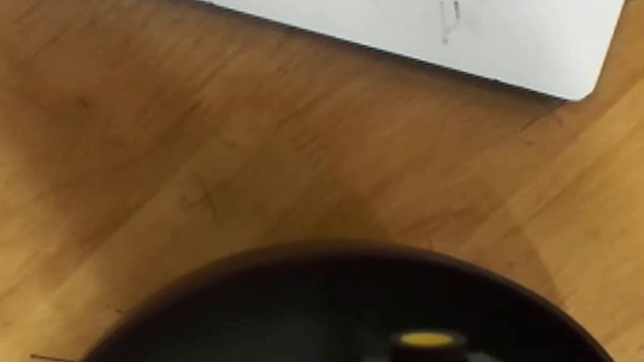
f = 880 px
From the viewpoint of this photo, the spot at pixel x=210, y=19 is 26 centimeters away.
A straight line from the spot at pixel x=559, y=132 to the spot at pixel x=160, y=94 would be 12 centimeters long.
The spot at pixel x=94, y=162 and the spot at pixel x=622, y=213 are 17 centimeters apart.
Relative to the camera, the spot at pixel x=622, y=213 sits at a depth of 29 centimeters.
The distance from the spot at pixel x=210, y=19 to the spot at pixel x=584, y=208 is 13 centimeters.
